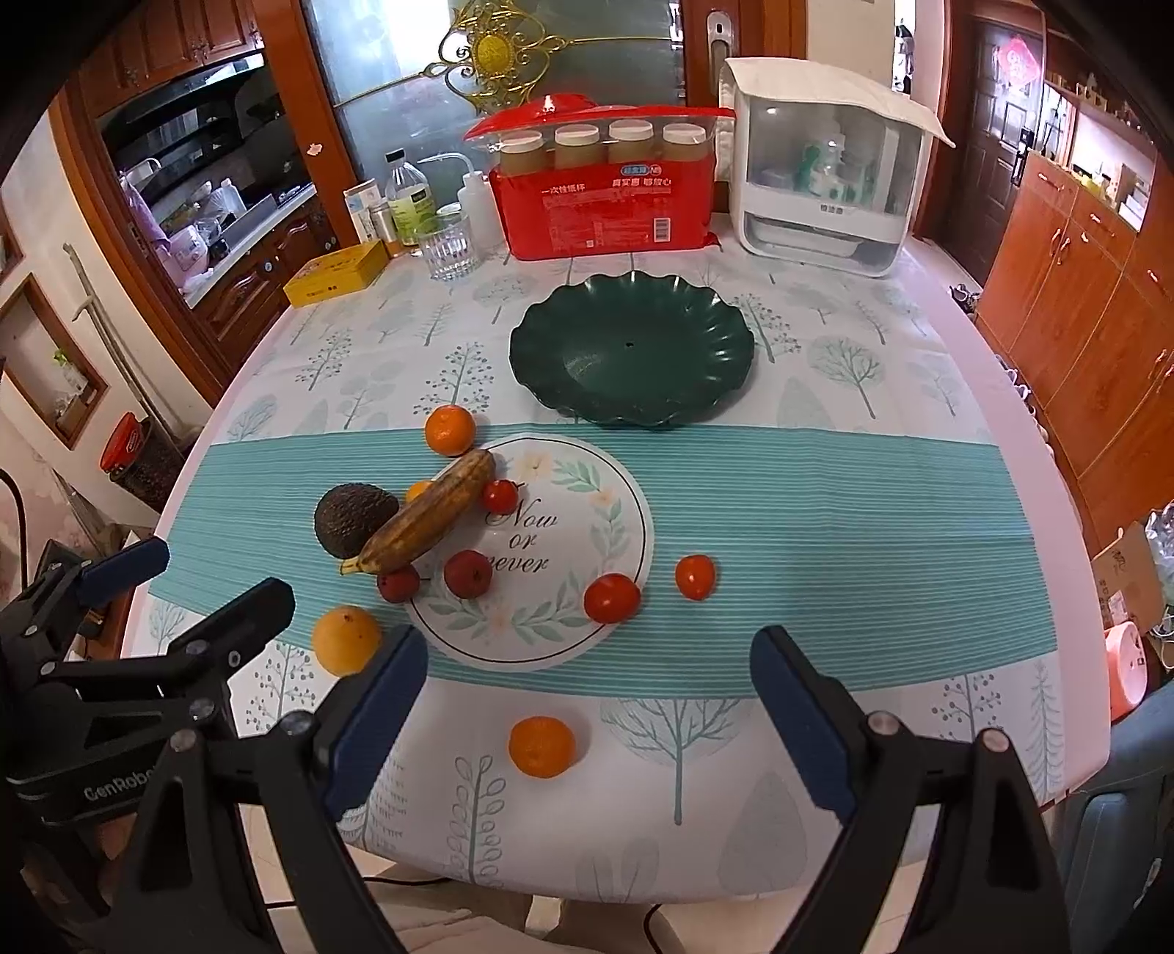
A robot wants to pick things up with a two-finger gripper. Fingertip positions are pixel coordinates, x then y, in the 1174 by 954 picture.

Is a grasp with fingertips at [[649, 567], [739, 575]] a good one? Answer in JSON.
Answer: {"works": true}

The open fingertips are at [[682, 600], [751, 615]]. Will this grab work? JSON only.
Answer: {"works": false, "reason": "finger_hits_object"}

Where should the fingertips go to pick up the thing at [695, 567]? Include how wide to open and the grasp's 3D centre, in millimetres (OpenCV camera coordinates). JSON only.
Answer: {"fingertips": [[660, 572], [727, 591]], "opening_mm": 50, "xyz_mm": [73, 54, 303]}

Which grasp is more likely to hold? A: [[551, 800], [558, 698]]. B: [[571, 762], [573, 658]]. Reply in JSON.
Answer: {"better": "A", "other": "finger_hits_object"}

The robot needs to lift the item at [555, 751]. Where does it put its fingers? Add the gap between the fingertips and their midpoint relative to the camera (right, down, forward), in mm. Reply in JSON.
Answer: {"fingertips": [[545, 704], [546, 793]], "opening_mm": 60, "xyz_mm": [-27, 154, 252]}

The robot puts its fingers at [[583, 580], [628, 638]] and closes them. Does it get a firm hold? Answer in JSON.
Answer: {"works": true}

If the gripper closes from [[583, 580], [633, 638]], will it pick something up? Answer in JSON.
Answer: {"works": true}

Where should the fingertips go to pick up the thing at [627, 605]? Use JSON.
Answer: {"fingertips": [[569, 611], [655, 597]]}

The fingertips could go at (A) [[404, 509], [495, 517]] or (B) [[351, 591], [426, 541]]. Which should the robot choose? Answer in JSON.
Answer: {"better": "A", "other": "finger_hits_object"}

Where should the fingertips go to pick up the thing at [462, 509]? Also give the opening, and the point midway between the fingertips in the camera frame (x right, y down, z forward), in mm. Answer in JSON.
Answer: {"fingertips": [[426, 483], [443, 580]], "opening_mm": 89, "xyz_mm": [-116, 18, 320]}

